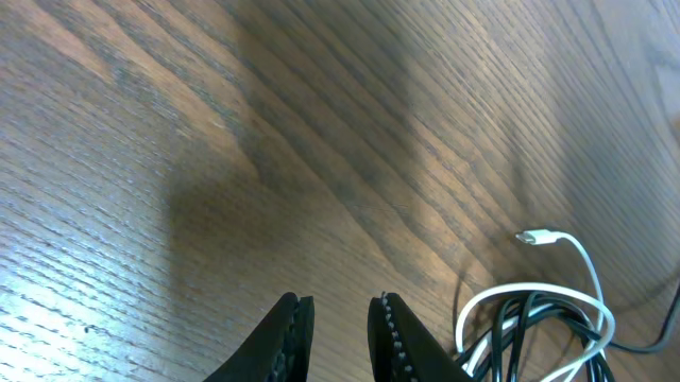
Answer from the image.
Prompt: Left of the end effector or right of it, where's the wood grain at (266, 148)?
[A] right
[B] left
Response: B

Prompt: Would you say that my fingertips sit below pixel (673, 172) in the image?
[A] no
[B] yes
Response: B

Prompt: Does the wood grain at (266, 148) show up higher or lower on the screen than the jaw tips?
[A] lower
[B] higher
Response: B

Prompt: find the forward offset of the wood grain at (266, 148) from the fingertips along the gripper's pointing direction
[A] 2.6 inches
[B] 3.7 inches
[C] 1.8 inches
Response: A

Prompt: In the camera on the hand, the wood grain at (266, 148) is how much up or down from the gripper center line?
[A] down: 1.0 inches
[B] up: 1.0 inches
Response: B

